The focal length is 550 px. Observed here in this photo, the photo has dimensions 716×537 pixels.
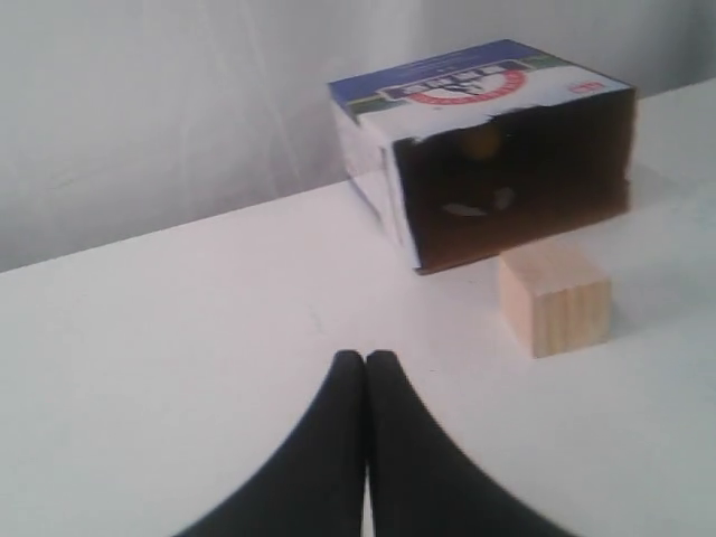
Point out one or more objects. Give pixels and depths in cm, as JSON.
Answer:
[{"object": "box", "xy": [470, 83], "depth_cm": 58.6}, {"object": "yellow tennis ball", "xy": [484, 141], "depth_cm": 50.0}]

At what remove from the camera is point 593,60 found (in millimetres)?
831

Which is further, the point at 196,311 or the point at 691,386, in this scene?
the point at 196,311

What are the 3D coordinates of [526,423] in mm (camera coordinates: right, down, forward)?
(115, 122, 376)

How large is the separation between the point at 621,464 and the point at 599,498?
1.18 inches

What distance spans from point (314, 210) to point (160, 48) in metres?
0.263

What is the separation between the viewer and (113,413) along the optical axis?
43.8cm

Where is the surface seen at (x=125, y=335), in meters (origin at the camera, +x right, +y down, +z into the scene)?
(-0.219, 0.087, 0.527)

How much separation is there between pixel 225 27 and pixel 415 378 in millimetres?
475

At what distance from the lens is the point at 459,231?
21.89 inches

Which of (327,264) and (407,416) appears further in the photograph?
(327,264)

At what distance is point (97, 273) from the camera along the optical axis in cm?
64.2

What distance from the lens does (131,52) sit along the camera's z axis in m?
0.642

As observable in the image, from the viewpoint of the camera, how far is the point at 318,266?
588 millimetres

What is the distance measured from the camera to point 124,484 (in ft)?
1.239

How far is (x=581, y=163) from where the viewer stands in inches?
21.72

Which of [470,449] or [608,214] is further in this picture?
[608,214]

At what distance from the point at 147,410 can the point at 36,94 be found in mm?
412
